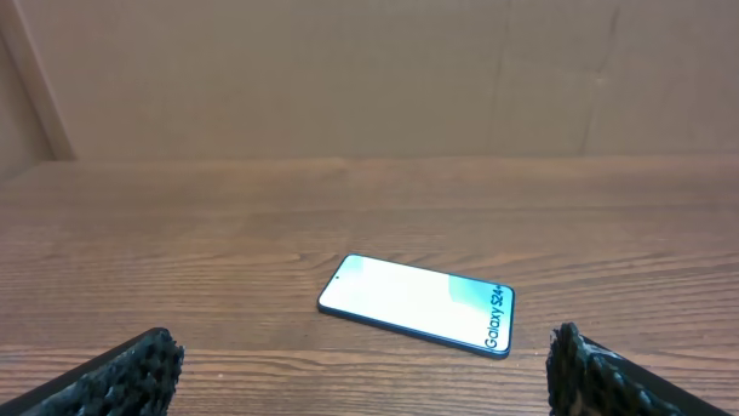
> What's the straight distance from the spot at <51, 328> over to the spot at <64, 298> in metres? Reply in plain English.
0.037 m or so.
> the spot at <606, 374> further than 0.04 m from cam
Yep.
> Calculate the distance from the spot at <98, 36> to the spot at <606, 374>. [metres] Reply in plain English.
Roughly 0.698 m.
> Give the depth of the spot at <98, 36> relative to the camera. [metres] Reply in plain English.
Roughly 0.553 m.
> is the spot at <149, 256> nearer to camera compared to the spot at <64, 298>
Nope.
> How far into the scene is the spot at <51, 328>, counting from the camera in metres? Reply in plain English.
Somewhere near 0.325 m.
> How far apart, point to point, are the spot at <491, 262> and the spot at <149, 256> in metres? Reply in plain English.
Close to 0.350 m.
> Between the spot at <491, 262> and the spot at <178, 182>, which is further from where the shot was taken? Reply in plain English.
The spot at <178, 182> is farther.
